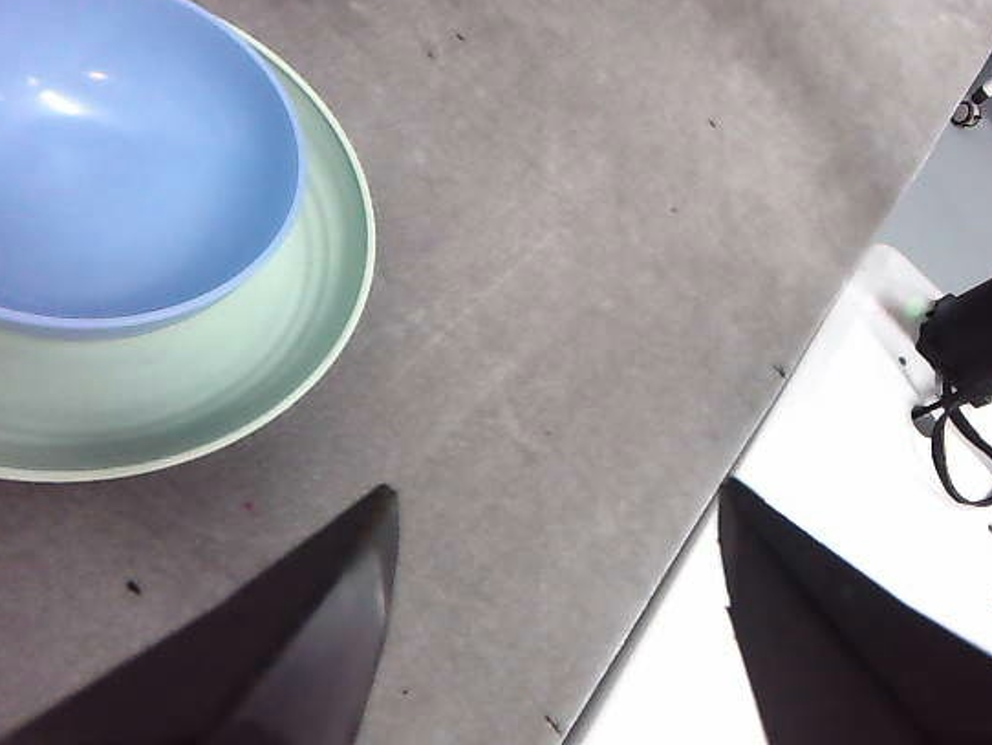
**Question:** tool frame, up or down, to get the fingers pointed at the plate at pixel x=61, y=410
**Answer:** down

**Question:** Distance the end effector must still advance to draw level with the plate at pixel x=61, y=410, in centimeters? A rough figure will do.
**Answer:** ~12 cm

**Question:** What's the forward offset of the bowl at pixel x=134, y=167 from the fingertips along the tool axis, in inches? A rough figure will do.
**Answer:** ~7 in

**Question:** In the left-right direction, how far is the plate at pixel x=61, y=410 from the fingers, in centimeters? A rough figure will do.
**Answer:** left 15 cm

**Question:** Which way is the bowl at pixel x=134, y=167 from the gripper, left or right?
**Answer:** left

